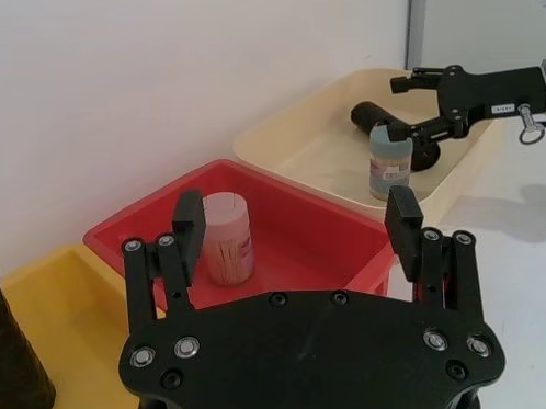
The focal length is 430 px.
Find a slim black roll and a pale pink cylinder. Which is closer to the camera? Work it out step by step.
Slim black roll: at (3, 384), depth ≈ 26.8 cm
Pale pink cylinder: at (228, 252), depth ≈ 40.6 cm
Comparison: 26.8 < 40.6
Answer: slim black roll
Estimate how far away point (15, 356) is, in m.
0.274
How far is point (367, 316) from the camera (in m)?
0.118
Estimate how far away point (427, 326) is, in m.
0.116
